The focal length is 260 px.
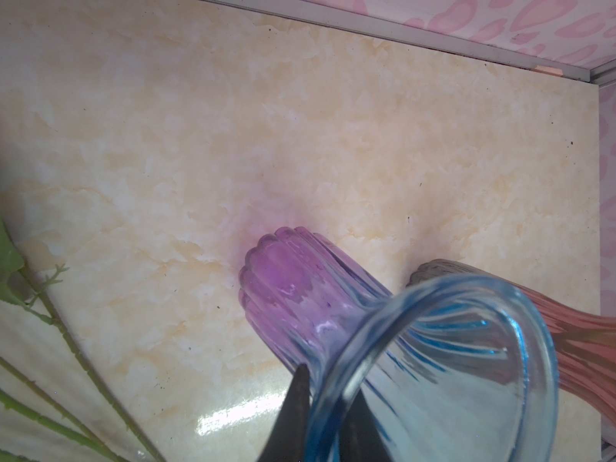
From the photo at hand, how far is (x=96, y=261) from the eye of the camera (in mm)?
235

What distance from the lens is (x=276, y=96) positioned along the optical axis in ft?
0.911

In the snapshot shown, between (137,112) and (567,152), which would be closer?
(137,112)

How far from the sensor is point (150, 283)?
0.247 m

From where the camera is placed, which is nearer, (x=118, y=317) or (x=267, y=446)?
(x=267, y=446)

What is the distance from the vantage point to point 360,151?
30.9 cm

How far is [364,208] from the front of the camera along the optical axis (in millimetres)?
312

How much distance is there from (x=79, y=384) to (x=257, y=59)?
325mm

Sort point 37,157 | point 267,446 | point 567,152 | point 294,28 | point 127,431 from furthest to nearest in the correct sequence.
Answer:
point 567,152 → point 294,28 → point 127,431 → point 37,157 → point 267,446

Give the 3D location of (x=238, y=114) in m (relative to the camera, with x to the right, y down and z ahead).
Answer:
(-0.070, -0.110, 0.267)

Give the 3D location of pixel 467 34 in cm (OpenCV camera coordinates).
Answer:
(23.8, -27.4, 36.9)

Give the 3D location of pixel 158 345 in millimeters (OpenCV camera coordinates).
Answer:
(-138, 100, 250)

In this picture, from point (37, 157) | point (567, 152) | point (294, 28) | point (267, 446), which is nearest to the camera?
point (267, 446)

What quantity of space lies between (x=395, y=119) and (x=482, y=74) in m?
0.177

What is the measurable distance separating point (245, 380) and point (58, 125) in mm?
271

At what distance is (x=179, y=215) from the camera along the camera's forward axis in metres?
0.253

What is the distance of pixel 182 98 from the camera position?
0.825 ft

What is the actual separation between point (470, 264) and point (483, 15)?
32.3 centimetres

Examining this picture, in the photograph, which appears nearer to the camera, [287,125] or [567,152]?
[287,125]

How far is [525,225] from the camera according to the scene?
1.326 ft

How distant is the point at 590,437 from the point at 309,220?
27.64 inches

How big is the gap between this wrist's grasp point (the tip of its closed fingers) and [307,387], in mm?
17

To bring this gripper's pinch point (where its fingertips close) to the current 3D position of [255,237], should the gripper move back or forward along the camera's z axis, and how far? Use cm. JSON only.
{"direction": "forward", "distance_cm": 17.9}

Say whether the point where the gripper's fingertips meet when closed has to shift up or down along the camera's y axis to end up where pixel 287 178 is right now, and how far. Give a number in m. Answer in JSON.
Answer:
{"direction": "up", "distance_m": 0.104}

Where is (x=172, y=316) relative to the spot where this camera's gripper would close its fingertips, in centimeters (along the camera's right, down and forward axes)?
(-13.3, 2.5, 15.8)

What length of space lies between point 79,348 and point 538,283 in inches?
24.24

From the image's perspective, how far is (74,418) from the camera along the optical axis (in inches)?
9.11
